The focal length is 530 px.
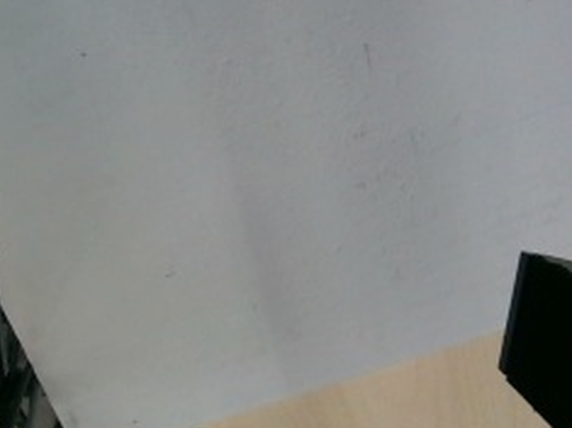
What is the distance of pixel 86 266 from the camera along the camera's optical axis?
0.923 feet

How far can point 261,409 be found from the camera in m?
0.337

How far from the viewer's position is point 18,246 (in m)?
0.272

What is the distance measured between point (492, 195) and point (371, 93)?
9.1 centimetres

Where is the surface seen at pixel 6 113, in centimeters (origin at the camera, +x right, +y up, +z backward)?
(-14.5, 5.3, -25.6)

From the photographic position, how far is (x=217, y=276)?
29.7 centimetres

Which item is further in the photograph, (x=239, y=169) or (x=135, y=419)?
(x=135, y=419)

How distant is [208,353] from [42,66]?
183 millimetres

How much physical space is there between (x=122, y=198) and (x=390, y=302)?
16.5 centimetres

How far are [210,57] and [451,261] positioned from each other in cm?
17.7

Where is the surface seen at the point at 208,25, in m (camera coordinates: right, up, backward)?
(-0.040, 0.095, -0.267)

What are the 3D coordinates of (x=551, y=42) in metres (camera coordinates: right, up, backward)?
(0.133, 0.088, -0.302)

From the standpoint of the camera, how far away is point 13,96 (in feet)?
0.838

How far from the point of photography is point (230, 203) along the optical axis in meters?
0.289

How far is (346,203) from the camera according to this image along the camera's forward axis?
0.989 ft

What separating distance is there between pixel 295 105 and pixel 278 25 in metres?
0.041

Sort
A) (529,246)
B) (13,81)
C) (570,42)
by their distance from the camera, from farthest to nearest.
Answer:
(529,246) > (570,42) > (13,81)

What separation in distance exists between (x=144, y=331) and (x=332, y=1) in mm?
204

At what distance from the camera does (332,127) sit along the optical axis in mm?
290

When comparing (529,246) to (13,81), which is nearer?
(13,81)

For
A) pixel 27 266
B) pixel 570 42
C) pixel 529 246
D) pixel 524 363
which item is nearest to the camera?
pixel 524 363

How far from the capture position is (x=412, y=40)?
288mm

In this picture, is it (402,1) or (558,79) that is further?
(558,79)
